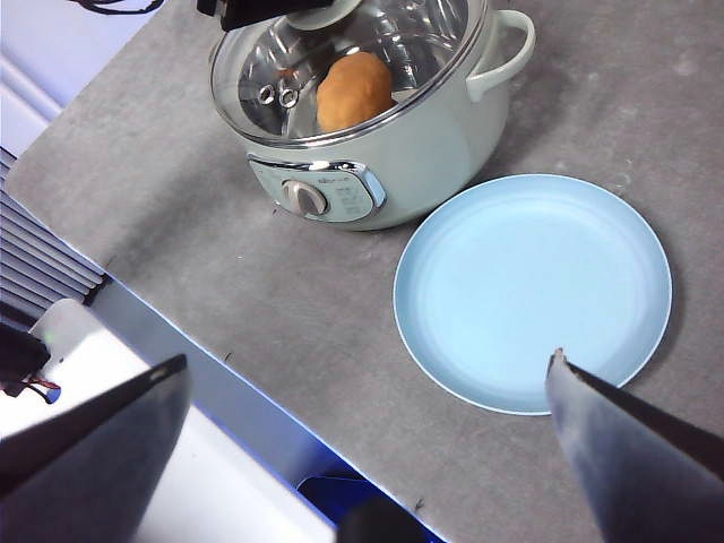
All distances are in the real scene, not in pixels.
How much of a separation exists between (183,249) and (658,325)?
45.2 cm

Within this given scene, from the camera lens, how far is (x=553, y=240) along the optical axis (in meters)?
0.41

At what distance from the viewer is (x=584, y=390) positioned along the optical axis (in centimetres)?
11.3

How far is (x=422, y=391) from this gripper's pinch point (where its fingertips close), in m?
0.28

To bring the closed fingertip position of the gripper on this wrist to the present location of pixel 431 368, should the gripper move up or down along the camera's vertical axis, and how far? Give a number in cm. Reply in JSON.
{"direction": "down", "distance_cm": 4.9}

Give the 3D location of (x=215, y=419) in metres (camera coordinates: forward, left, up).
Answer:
(0.456, 0.139, -0.133)

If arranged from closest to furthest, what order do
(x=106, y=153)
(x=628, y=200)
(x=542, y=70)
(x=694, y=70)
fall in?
(x=628, y=200) < (x=694, y=70) < (x=542, y=70) < (x=106, y=153)

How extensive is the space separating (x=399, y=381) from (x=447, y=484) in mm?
83

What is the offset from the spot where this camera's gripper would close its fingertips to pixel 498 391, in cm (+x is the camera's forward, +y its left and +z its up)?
(23.6, -9.2, -6.3)

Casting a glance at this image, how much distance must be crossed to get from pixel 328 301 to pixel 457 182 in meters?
0.15

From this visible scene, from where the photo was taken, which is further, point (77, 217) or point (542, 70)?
point (77, 217)

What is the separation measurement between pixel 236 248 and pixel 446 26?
0.958 feet

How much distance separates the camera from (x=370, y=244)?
1.566 feet

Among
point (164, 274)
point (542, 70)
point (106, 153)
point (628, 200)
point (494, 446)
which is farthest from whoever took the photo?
point (106, 153)

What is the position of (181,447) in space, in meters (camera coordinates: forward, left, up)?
(0.441, 0.163, -0.153)

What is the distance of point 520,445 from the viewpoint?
35.6cm

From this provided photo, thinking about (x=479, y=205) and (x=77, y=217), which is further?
(x=77, y=217)

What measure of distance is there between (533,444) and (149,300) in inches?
15.67

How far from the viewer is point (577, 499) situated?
33.0 cm

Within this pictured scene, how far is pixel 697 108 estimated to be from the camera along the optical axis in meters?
0.43

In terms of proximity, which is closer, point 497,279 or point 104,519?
point 104,519

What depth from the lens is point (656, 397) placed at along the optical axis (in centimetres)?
34.3

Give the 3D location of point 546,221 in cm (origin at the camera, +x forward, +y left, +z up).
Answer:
(42.3, -14.5, 4.0)

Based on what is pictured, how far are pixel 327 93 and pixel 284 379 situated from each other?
249 millimetres

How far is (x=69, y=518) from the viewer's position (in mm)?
85

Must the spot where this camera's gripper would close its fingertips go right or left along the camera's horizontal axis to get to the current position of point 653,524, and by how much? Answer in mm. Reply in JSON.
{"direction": "right", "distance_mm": 51}

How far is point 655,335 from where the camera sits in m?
0.34
